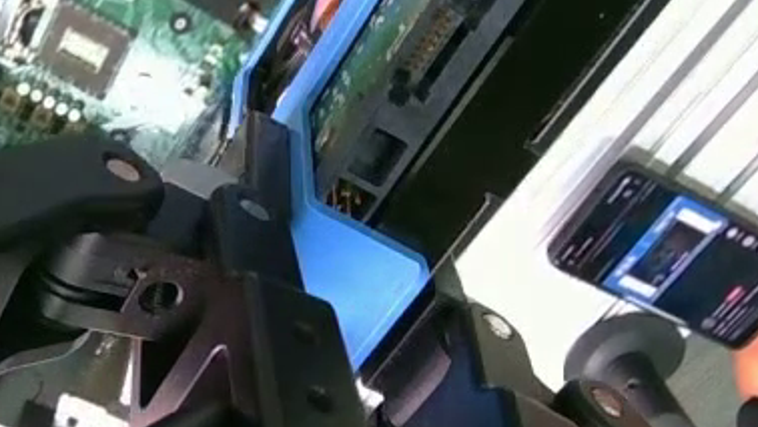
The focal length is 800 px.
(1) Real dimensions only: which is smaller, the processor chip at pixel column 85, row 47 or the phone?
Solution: The processor chip
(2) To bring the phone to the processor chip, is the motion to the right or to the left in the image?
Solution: Left
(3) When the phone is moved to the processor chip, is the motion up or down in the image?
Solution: Up
